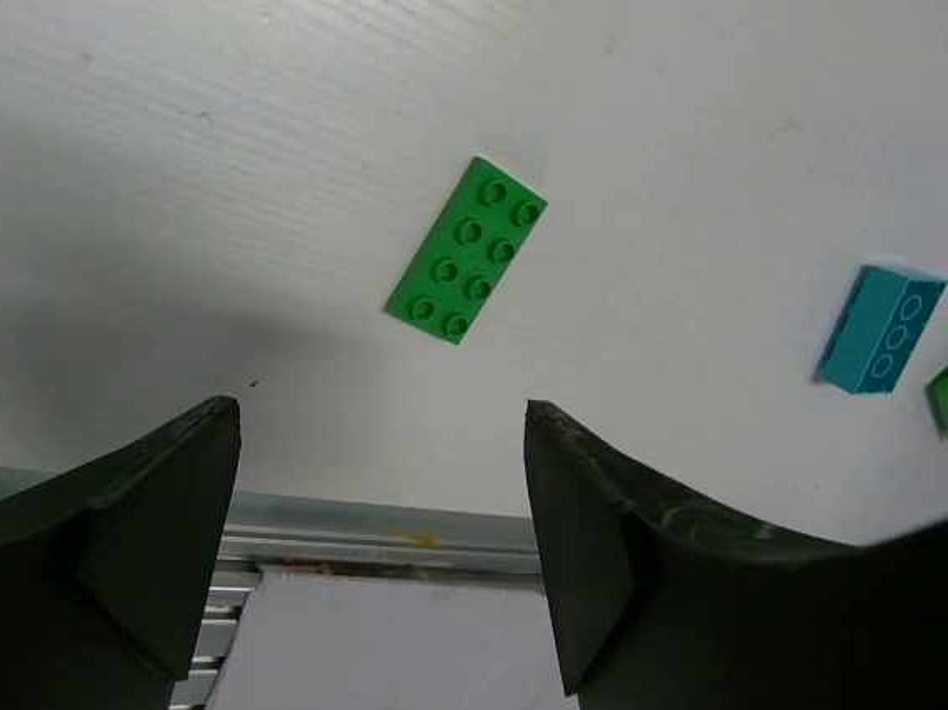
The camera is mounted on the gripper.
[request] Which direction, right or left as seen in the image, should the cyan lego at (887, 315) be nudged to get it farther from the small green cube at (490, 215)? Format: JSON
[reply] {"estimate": "right"}
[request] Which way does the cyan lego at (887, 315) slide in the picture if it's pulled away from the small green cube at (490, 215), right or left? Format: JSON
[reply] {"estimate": "right"}
